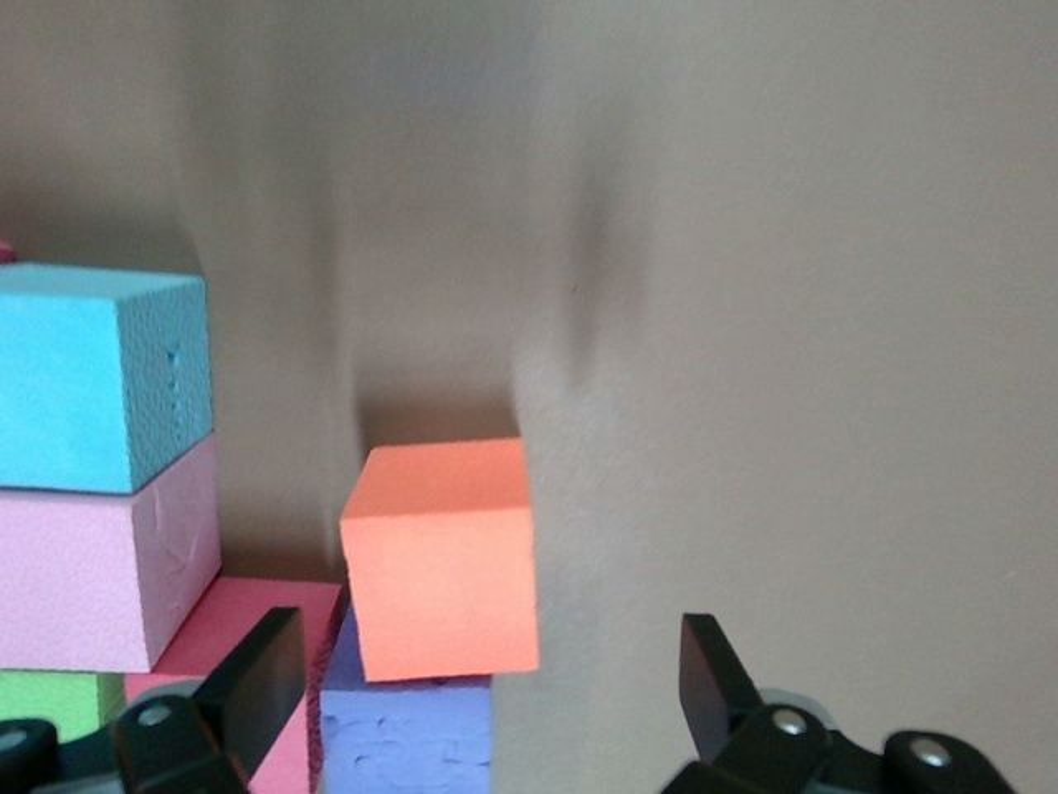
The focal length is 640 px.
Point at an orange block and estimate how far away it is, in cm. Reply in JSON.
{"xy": [438, 513], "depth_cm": 17.9}
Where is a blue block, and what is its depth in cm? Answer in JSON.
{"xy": [104, 348], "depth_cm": 17.7}
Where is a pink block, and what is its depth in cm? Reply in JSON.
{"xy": [104, 574], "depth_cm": 19.4}
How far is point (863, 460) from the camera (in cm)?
26.7
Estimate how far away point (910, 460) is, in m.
0.27
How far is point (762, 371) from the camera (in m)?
0.25
